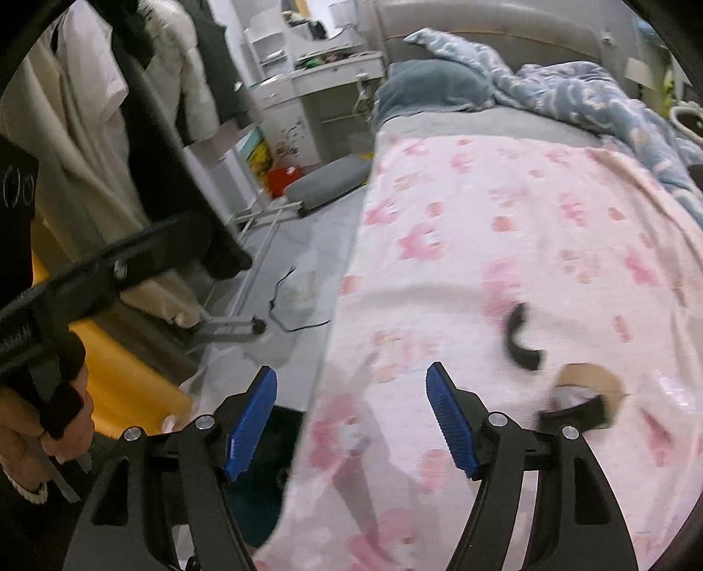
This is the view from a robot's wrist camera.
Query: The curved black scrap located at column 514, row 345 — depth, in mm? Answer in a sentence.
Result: The curved black scrap located at column 514, row 345 sits 160 millimetres from the camera.
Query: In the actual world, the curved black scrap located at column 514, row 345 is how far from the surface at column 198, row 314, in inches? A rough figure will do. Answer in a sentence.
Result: The curved black scrap located at column 514, row 345 and the surface at column 198, row 314 are 25 inches apart.
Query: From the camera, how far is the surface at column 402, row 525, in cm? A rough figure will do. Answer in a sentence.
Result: The surface at column 402, row 525 lies at roughly 12 centimetres from the camera.
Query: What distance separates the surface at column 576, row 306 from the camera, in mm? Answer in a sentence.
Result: Along the camera's viewing axis, the surface at column 576, row 306 is 173 millimetres out.
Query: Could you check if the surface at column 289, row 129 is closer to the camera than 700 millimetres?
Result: Nope
